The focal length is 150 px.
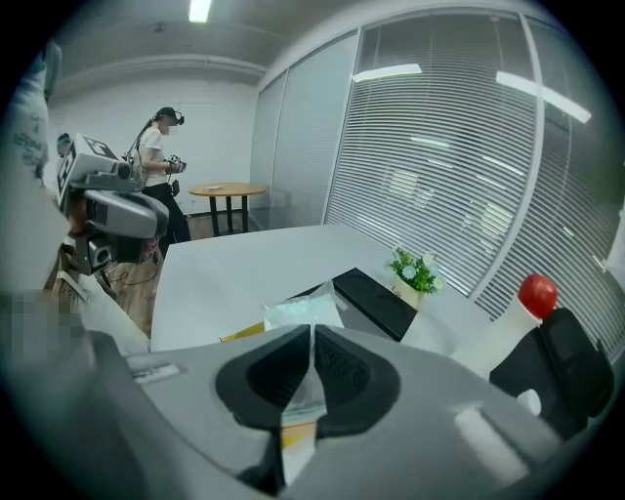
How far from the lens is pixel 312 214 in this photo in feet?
4.464

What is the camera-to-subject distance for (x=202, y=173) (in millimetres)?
2165

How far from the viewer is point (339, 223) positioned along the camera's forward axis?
3.686ft

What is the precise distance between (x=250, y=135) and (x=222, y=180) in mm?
1019

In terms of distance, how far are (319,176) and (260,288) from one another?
3.617 feet

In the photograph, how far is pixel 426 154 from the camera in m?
0.557

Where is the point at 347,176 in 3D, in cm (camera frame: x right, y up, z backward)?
(23.4, 53.9, -97.1)

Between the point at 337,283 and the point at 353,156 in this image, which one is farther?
the point at 353,156

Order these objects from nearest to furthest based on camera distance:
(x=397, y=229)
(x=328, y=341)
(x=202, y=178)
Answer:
1. (x=328, y=341)
2. (x=397, y=229)
3. (x=202, y=178)

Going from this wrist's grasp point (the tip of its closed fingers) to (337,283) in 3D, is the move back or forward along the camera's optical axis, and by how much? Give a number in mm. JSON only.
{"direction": "forward", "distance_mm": 246}

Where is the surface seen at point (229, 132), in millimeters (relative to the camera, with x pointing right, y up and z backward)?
(-1535, 2183, -2041)

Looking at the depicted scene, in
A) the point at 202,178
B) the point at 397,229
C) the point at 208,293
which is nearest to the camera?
the point at 208,293

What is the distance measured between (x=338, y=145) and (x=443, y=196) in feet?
2.573

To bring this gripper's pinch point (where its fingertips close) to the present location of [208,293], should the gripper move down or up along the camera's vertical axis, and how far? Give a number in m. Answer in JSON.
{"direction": "down", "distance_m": 0.057}

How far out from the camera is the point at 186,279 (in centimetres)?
35.0

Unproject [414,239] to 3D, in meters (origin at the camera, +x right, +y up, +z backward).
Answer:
(0.546, 0.067, -0.715)

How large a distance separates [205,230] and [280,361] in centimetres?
278.5

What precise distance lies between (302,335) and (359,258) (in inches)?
23.54

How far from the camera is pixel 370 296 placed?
0.332 metres

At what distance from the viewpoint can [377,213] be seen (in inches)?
33.93

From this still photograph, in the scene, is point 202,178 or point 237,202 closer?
point 202,178

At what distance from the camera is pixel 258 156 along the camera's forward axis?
2.146 m

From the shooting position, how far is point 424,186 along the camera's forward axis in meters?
0.613

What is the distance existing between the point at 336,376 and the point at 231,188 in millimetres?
2093

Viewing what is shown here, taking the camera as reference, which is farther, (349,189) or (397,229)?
(349,189)

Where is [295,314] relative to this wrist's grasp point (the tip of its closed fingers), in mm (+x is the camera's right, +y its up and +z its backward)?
(-10, -4, -21)

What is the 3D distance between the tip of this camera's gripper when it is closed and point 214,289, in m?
0.363
